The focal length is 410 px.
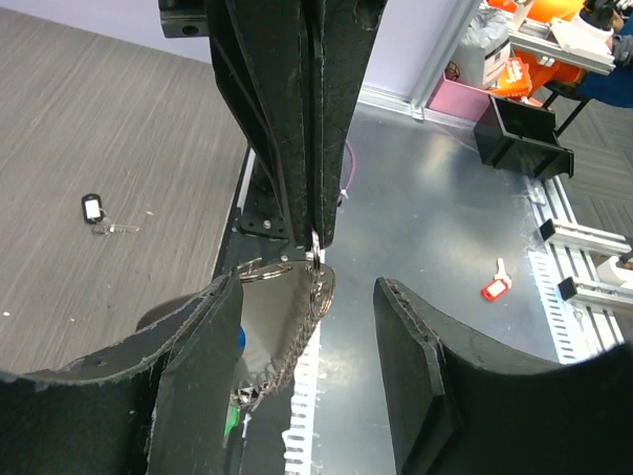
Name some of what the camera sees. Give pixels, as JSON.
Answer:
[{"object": "keyring", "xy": [317, 256]}]

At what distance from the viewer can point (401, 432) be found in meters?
0.11

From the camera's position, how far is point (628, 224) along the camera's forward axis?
2.09m

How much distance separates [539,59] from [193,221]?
1.10 meters

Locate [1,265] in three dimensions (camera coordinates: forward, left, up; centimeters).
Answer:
(44.2, 34.0, -3.1)

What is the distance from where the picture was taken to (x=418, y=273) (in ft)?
1.89

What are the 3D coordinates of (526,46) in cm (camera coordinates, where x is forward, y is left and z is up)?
(110.5, -57.4, 52.1)

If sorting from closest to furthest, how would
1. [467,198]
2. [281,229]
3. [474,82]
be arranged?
[281,229]
[467,198]
[474,82]

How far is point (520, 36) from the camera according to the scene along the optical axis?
110.1 cm

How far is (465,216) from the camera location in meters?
0.67

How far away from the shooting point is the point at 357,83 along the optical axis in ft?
0.39

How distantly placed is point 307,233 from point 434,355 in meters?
0.07

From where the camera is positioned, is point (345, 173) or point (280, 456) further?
point (345, 173)

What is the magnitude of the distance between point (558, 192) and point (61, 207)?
2.677 ft

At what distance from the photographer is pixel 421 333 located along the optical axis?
0.293 ft

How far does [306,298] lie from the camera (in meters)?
0.16

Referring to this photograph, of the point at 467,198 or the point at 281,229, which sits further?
the point at 467,198

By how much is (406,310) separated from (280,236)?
0.45 m
